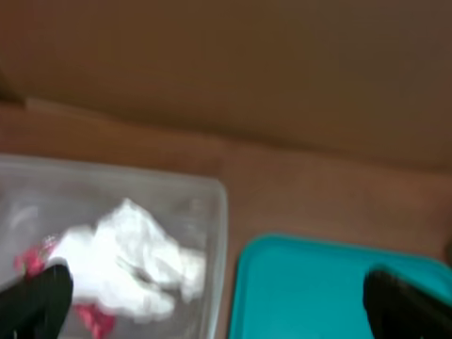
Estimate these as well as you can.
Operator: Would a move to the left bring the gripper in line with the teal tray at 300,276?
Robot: No
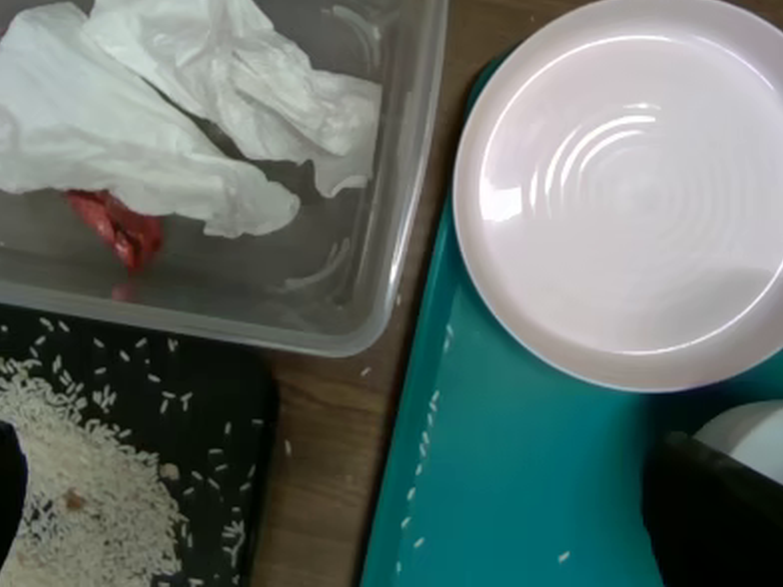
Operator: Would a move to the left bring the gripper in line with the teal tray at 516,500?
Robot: No
